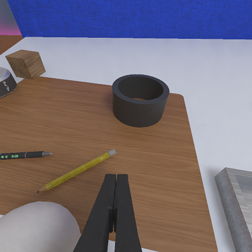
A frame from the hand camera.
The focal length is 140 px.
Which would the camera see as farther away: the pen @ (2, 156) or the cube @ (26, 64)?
the cube
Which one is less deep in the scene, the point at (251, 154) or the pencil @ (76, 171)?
the pencil @ (76, 171)
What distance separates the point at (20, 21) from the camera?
about 53.3 cm
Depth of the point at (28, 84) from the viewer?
about 30.8 cm
